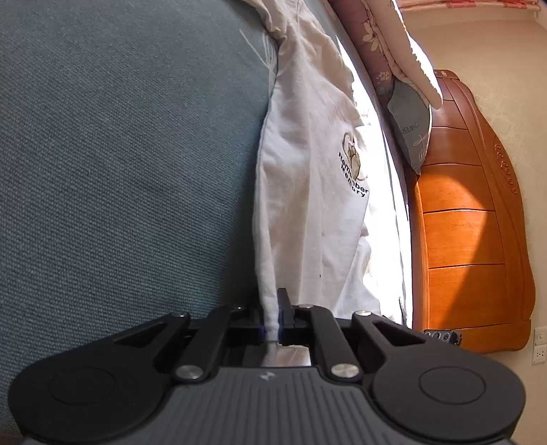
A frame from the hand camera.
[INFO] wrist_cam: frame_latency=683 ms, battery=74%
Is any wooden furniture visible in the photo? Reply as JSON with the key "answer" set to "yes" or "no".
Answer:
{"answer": "yes"}
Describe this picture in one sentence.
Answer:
A black gripper reaches over a dark blue-grey fabric surface toward a long, rumpled pale cloth with a printed design, with pillows and orange-brown wooden furniture beyond.
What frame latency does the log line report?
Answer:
683 ms
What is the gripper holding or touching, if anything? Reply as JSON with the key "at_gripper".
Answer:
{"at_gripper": "pale, off-white cloth"}
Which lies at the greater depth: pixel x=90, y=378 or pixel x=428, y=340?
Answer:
pixel x=428, y=340
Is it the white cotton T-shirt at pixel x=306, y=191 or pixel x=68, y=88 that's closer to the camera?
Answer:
pixel x=68, y=88
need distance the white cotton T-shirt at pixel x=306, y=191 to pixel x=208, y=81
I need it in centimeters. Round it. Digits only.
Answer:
9
